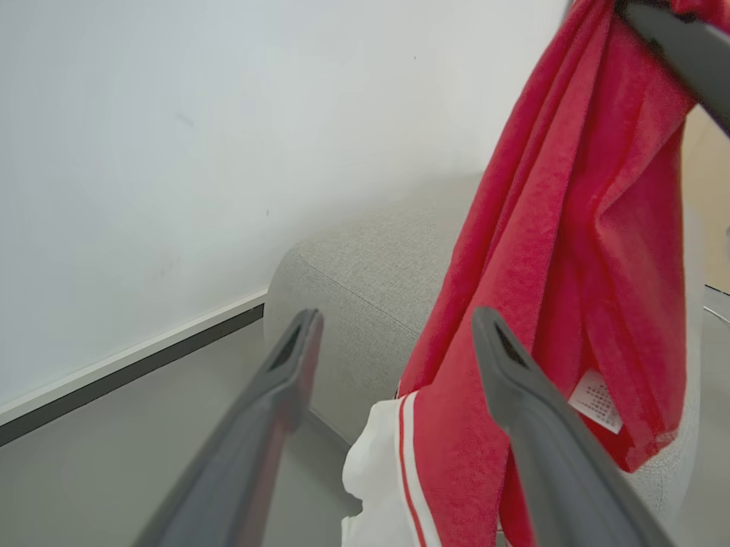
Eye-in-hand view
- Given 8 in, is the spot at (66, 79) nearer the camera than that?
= No.
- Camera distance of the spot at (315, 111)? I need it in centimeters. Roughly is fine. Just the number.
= 73
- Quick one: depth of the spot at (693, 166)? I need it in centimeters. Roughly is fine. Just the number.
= 123
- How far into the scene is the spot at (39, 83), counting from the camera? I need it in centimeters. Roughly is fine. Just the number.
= 43
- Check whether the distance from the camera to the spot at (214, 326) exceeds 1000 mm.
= No.
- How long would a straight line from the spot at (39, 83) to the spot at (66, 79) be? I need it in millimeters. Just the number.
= 27
